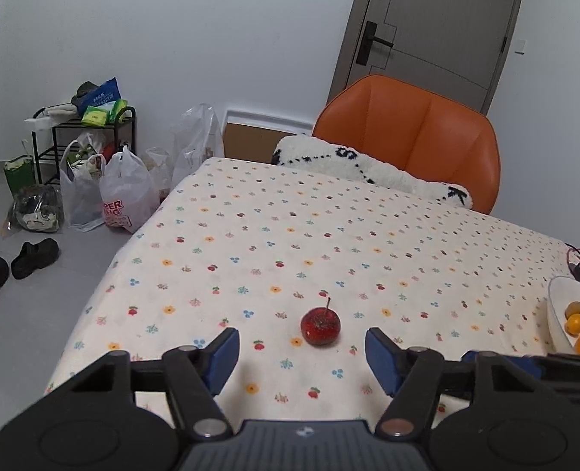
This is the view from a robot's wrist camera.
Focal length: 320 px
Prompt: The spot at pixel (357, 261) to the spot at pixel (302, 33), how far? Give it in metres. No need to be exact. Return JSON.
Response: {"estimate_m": 1.4}

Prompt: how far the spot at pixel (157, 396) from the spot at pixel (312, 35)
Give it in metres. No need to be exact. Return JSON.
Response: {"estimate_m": 1.6}

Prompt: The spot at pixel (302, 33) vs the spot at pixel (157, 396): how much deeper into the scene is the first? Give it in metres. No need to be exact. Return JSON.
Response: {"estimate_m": 1.2}

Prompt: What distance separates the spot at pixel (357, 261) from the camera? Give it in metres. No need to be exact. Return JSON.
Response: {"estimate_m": 0.3}

